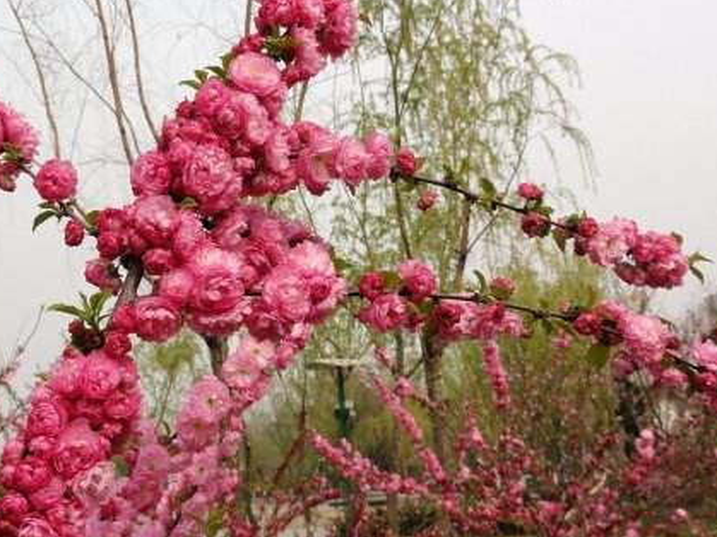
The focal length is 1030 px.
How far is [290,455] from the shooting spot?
2.17 meters

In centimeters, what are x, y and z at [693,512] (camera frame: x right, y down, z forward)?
(241, 176, 752)

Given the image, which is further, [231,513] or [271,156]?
[231,513]

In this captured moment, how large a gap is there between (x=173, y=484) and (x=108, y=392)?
1.09 m

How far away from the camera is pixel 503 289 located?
1.52 meters

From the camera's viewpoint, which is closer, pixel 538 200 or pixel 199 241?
pixel 199 241

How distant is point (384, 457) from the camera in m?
10.3

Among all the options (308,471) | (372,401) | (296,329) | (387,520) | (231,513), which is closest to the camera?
(296,329)

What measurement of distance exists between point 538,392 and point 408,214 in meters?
1.13

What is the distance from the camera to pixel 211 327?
1.16 meters

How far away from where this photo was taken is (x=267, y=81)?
130 cm

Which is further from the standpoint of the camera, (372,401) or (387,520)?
(372,401)

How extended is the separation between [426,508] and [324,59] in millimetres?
6487

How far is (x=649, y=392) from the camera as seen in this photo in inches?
197

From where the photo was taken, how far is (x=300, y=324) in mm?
1224

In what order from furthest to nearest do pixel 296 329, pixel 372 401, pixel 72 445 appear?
pixel 372 401 → pixel 296 329 → pixel 72 445

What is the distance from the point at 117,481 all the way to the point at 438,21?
4.25 m

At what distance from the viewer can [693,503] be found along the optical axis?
8098 millimetres

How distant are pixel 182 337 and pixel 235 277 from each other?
3.79 metres

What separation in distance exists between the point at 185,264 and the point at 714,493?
6546 millimetres

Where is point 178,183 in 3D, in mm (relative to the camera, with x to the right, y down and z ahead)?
(-212, -100, 1207)

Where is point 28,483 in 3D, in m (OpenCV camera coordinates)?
(-0.32, 0.21, 0.98)

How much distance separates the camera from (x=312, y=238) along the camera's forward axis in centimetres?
133
